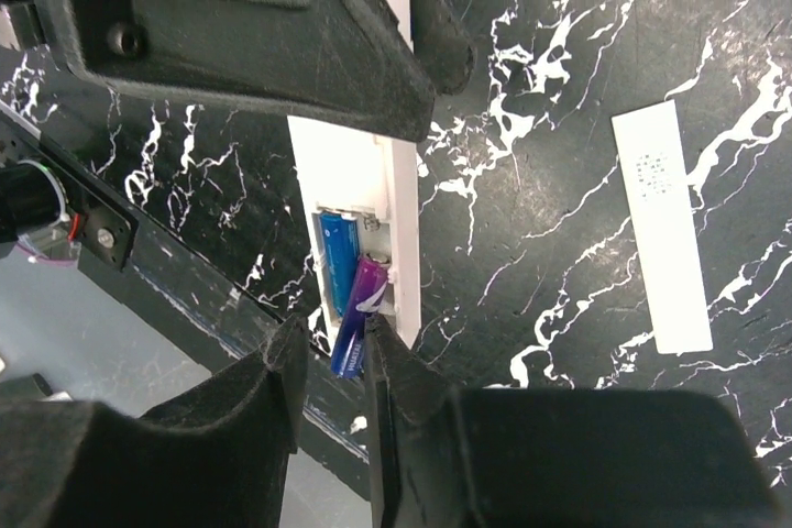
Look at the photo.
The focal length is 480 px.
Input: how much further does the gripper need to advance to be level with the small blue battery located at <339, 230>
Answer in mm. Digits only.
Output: 15
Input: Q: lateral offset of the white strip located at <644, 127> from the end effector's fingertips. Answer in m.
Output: right by 0.160
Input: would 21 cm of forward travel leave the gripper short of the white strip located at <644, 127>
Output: No
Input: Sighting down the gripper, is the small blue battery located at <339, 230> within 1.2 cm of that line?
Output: No
